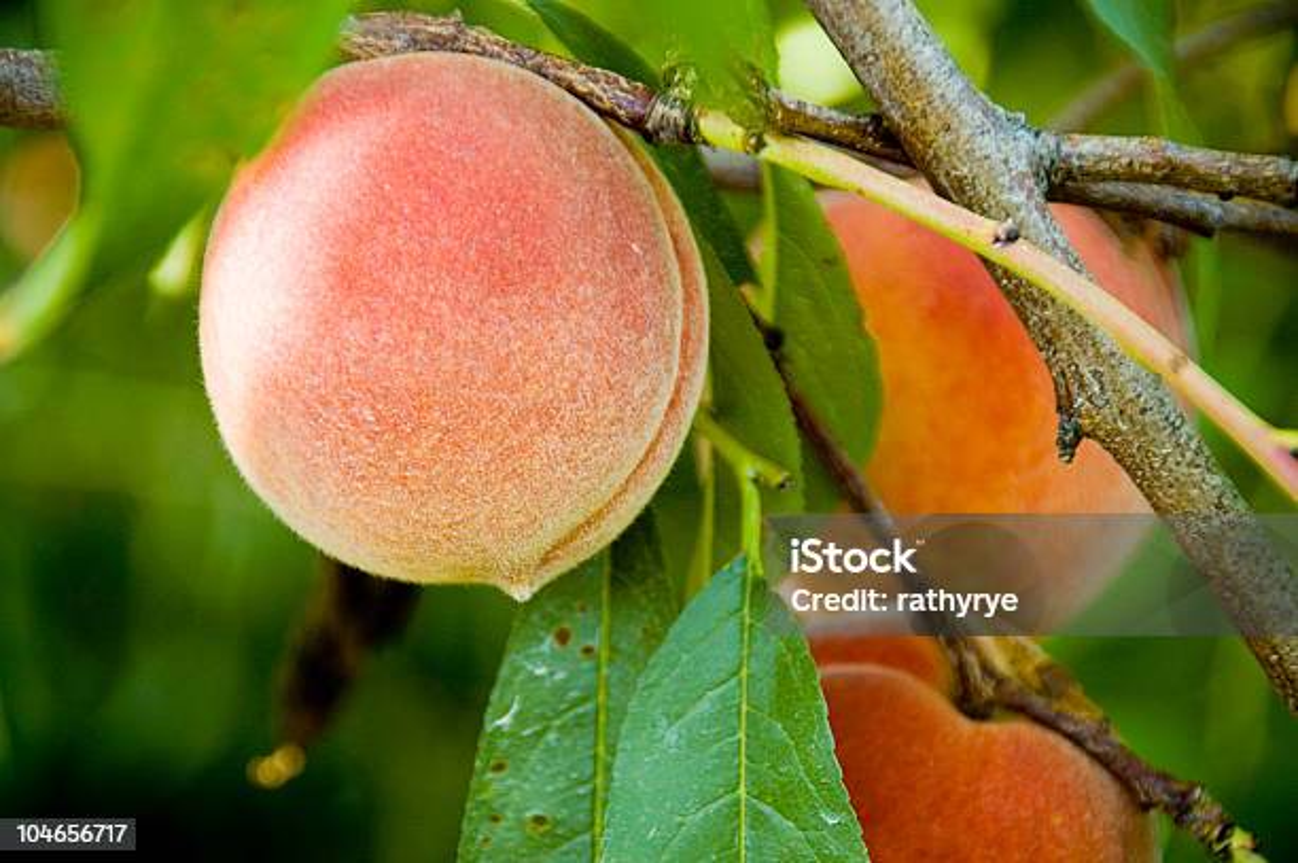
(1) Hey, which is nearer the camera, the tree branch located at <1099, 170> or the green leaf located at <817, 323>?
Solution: Going with the tree branch.
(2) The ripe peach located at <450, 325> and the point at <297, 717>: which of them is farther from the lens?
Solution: Farther: the point at <297, 717>
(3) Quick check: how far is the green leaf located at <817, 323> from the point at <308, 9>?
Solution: Estimated: 16.4 centimeters.
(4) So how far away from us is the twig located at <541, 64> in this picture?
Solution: It's roughly 37.3 centimeters from the lens.
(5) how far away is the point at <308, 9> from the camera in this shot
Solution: I'd estimate 28.4 centimeters.
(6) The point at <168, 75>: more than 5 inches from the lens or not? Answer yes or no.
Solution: Yes
